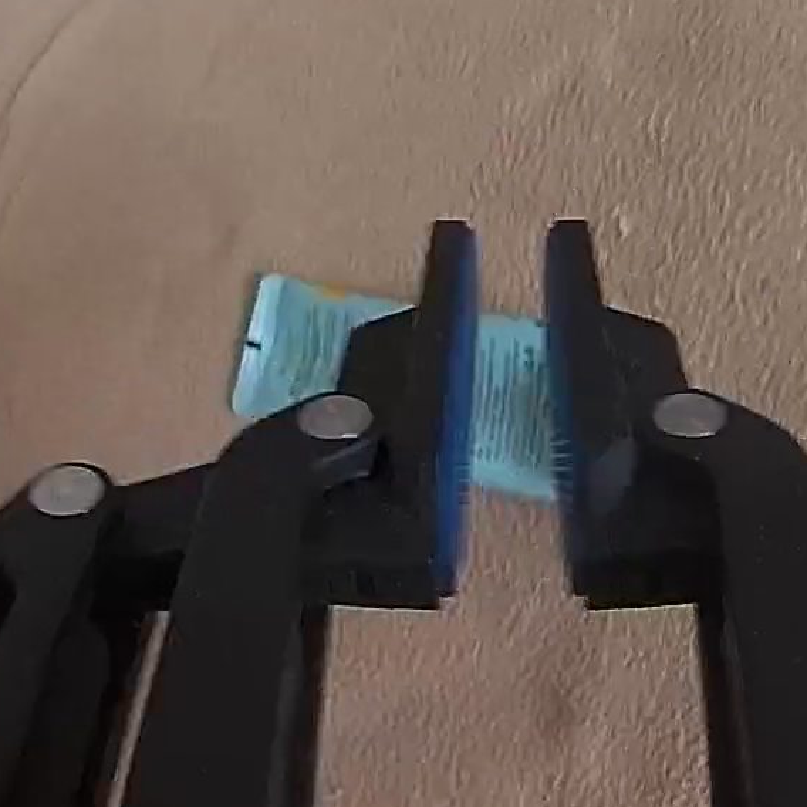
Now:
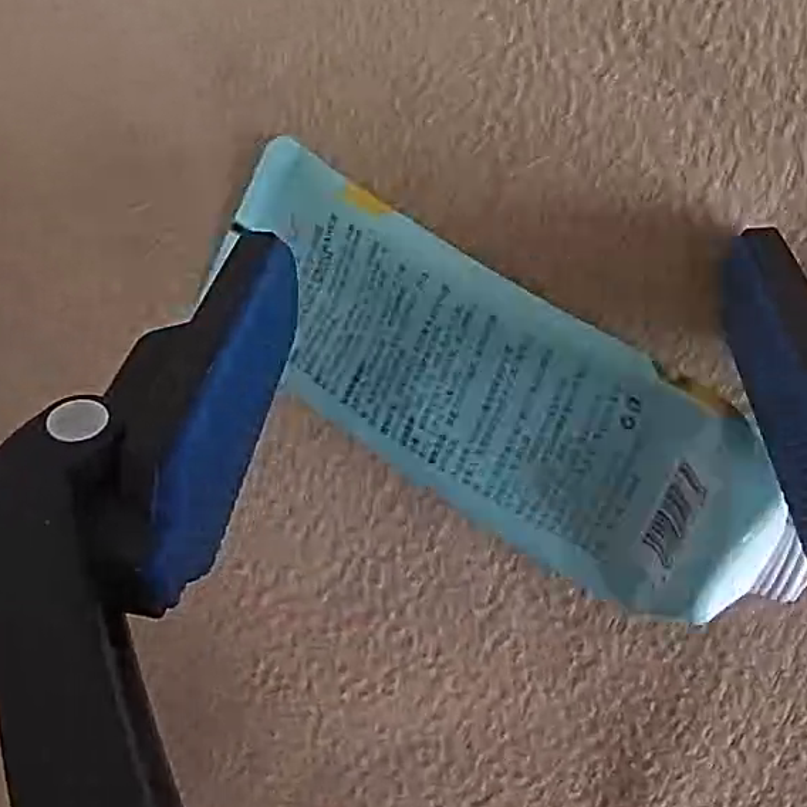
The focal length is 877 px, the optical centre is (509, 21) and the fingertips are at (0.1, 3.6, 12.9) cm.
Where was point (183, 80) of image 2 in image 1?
[198, 251]
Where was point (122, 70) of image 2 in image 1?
[152, 248]
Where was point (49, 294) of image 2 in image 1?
[109, 425]
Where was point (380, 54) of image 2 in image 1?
[330, 218]
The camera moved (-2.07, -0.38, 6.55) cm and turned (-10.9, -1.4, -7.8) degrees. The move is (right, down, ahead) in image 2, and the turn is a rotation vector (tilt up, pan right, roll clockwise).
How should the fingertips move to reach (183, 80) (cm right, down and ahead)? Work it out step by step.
Same point in image 1: (198, 251)
Lens distortion: too large to triangulate
Depth ≈ 16.1 cm
Right of the camera ≈ -6.3 cm
Down from the camera ≈ 1.1 cm
From the fingertips = (right, down, depth) - fingertips = (-6.3, 1.1, 16.1) - (0.1, 3.6, 12.9) = (-6.4, -2.5, 3.2) cm
Between the fingers? no
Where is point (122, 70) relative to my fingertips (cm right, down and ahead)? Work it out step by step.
Same point in image 1: (152, 248)
Lens distortion: too large to triangulate
Depth ≈ 16.7 cm
Right of the camera ≈ -7.9 cm
Down from the camera ≈ 1.0 cm
From the fingertips = (right, down, depth) - fingertips = (-7.9, 1.0, 16.7) - (0.1, 3.6, 12.9) = (-8.0, -2.6, 3.8) cm
Between the fingers? no
